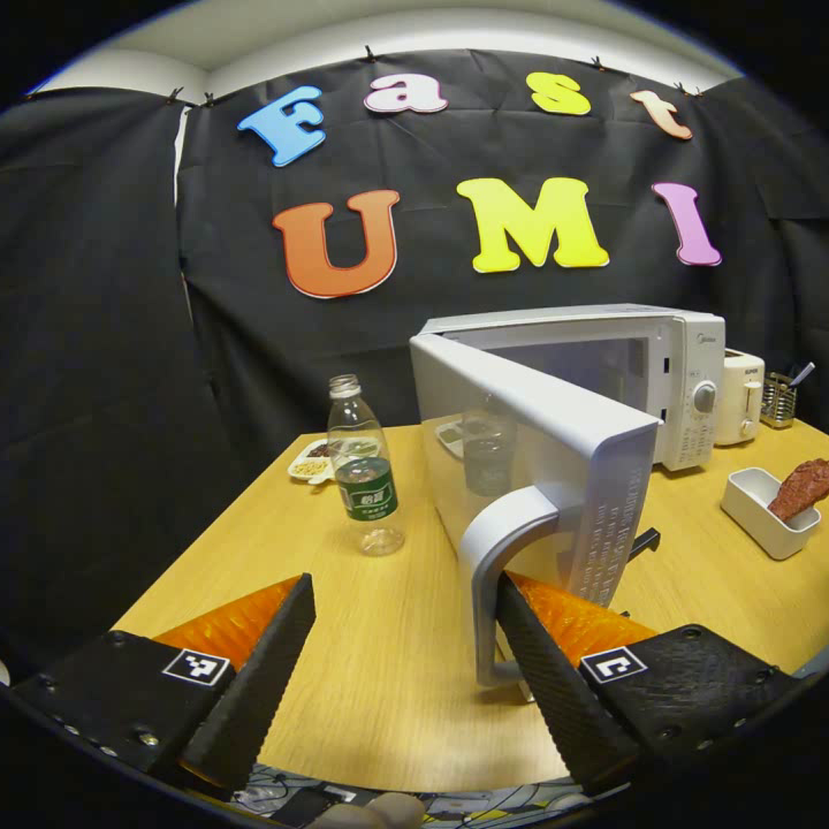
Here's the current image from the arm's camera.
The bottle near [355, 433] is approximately 2.2 inches in width.
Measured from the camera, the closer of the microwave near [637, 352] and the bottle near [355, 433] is the bottle.
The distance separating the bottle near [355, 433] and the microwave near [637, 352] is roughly 15.0 inches.
